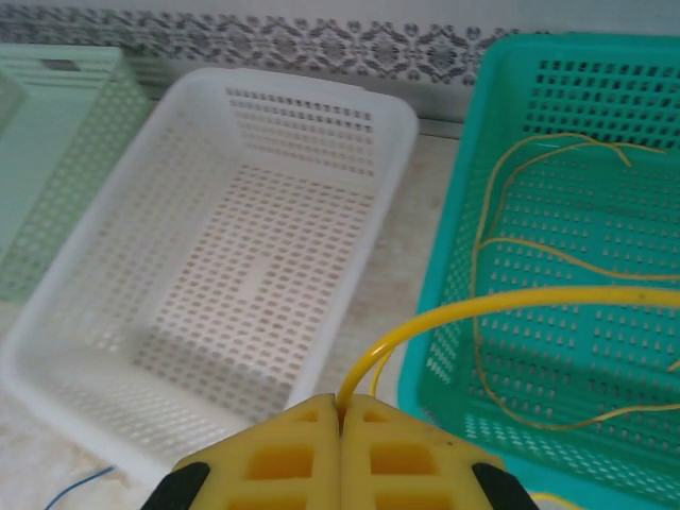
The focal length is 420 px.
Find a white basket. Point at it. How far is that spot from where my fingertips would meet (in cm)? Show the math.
Where the fingertips would meet: at (343, 417), depth ≈ 9.3 cm
White basket: at (183, 319), depth ≈ 43.3 cm
Ahead = object depth - fingertip depth = 43.3 - 9.3 = 34.0 cm
Right of the fingertips ≈ -16.4 cm
Down from the fingertips ≈ 2.7 cm
Distance = √(ahead² + right² + down²) = √(34.0² + (-16.4)² + 2.7²) = 37.8 cm
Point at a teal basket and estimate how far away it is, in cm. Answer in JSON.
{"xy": [563, 363], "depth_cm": 34.7}
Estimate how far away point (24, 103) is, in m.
0.637
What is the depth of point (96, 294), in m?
0.389
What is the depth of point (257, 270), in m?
0.438
